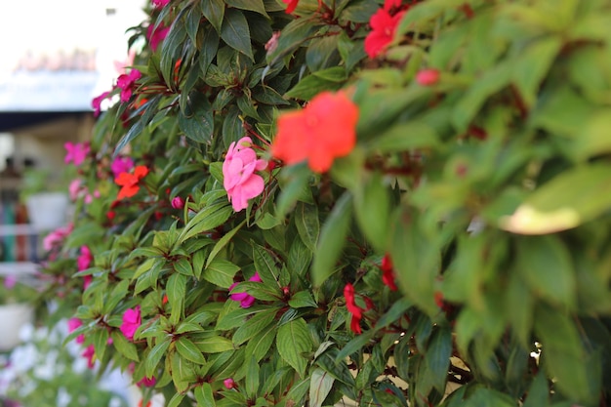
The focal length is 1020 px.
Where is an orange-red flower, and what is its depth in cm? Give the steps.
Pixel: (317, 132)
Opposite edges: (275, 157), (357, 106)
Size in the image = √((357 - 275)² + (157 - 106)²) = 97 px
True size ≈ 5.8 cm
Depth = focal length × true size / size in the image = 1020 × 5.8 / 97 = 61.0 cm
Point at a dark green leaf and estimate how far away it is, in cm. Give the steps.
Pixel: (236, 32)
Opposite edges: (227, 9), (251, 60)
Size in the image = √((251 - 227)² + (60 - 9)²) = 56 px
True size ≈ 5.0 cm
Depth = focal length × true size / size in the image = 1020 × 5.0 / 56 = 91.1 cm
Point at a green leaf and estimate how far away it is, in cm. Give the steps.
Pixel: (414, 259)
Opposite edges: (401, 208), (429, 314)
Size in the image = √((429 - 401)² + (314 - 208)²) = 110 px
True size ≈ 6.8 cm
Depth = focal length × true size / size in the image = 1020 × 6.8 / 110 = 63.1 cm
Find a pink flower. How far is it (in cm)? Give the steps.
Pixel: (242, 174)
Opposite edges: (240, 210), (242, 138)
Size in the image = √((242 - 240)² + (210 - 138)²) = 72 px
True size ≈ 6.0 cm
Depth = focal length × true size / size in the image = 1020 × 6.0 / 72 = 85.0 cm
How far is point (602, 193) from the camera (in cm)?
56.9
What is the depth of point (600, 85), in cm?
59.0
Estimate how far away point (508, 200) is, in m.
0.59
